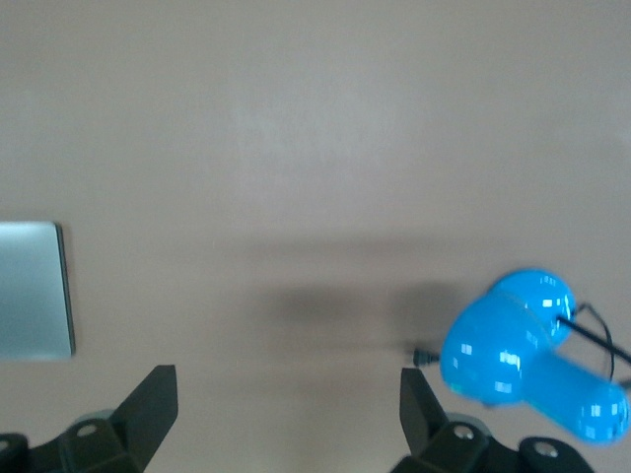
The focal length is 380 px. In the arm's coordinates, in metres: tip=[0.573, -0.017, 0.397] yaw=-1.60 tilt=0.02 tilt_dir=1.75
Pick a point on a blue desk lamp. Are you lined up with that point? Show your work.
Blue desk lamp: pixel (500, 359)
Spot straight below the gripper: (314, 244)
Offset right in the picture ≈ 0.168 m
Offset up in the picture ≈ -0.068 m
Picture right, in the arm's axes = (cos(yaw), sin(yaw)) = (cos(-1.60), sin(-1.60)) = (-0.029, -1.000)
Picture up, in the arm's axes = (-sin(yaw), cos(yaw)) = (1.000, -0.029)
Move = offset right × picture right + offset up × picture up = 0.168 × (-0.029, -1.000) + (-0.068) × (1.000, -0.029) = (-0.073, -0.166) m
New position = tip + move = (0.573, -0.017) + (-0.073, -0.166) = (0.500, -0.183) m
Distance to move = √((-0.073)² + (-0.166)²) = 0.181 m
Lined up (within 0.02 m)? 0.181 ≥ 0.02, so no
